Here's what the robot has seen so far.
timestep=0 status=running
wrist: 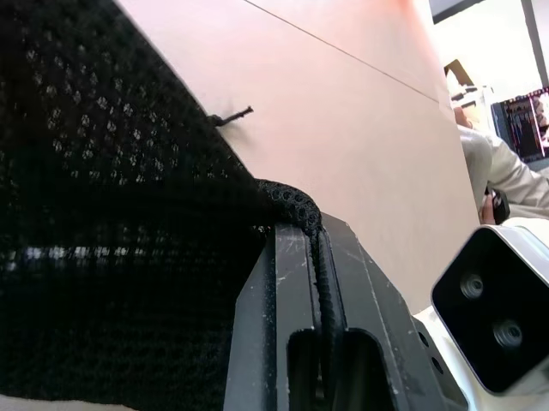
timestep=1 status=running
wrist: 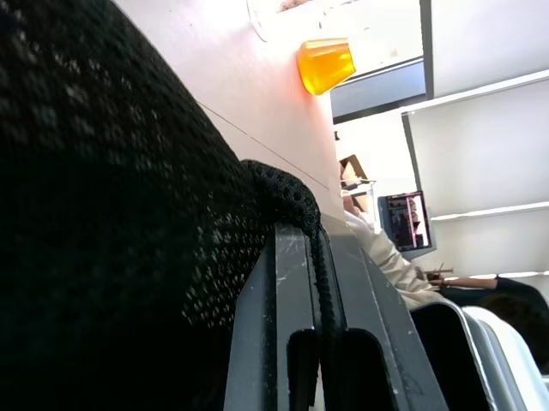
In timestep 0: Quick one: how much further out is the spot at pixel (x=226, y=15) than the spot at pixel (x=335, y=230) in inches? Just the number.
5.1
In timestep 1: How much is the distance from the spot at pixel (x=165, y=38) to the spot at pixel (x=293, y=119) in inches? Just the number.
10.9
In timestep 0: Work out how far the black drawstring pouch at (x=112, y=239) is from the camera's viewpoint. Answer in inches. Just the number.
3.4
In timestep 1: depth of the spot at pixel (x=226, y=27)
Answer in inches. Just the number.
14.1
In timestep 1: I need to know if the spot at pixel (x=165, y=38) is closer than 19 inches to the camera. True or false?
true
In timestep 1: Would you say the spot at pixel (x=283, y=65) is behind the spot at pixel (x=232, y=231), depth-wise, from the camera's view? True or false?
true
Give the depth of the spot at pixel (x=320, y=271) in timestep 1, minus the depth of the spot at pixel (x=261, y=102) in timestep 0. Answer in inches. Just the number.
-5.7
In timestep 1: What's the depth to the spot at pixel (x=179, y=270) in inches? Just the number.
3.1
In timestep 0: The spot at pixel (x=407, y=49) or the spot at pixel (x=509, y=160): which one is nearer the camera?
spot at pixel (x=407, y=49)
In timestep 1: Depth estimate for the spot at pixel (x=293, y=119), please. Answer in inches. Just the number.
20.2
